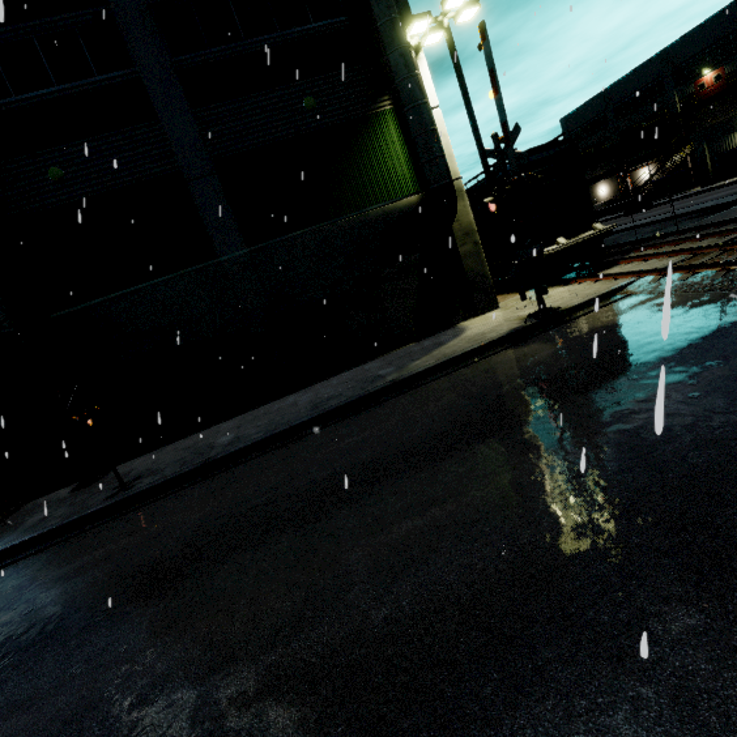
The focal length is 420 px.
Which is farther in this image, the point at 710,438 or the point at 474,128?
the point at 474,128

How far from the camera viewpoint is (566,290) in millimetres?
14552

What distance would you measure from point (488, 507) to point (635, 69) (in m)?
64.7

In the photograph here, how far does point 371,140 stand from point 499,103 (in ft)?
16.5

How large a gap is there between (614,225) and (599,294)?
5401mm

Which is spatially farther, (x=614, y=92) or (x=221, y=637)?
(x=614, y=92)

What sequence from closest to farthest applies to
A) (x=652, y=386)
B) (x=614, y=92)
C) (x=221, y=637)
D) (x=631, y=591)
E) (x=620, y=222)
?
(x=631, y=591) < (x=221, y=637) < (x=652, y=386) < (x=620, y=222) < (x=614, y=92)

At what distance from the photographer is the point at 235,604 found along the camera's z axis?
15.9ft

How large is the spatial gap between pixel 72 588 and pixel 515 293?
1755cm

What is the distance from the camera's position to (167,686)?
3995 millimetres

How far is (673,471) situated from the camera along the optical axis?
4346 millimetres

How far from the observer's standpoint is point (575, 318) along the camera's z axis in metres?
11.5

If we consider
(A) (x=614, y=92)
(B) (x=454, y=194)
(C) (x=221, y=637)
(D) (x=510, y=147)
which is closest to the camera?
(C) (x=221, y=637)

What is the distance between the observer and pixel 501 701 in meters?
2.81

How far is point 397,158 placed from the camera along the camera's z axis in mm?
14704

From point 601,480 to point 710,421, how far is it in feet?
5.29

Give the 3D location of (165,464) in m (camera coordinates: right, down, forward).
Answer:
(-5.48, 2.59, 11.28)

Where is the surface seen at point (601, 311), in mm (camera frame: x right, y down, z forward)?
(6321, -1536, 11322)

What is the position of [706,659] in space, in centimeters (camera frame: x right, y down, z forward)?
(212, 182, 261)

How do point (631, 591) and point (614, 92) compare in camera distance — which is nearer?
point (631, 591)

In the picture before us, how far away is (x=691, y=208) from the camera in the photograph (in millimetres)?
25553

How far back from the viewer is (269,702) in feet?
11.3

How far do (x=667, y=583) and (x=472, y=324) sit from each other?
12.1 meters
